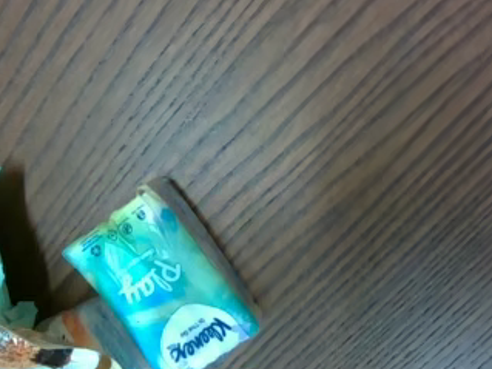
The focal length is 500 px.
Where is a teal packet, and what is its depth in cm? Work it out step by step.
Location: (148, 258)
Edges: (113, 213), (224, 354)
Span in pixels = sqrt((224 - 113)**2 + (354 - 213)**2) = 179 px
Real span ~ 7.2 cm
Depth = focal length * real span / span in pixels = 500 * 7.2 / 179 = 20.1 cm
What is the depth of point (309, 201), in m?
0.210
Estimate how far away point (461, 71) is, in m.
0.191
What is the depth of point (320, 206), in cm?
21.0
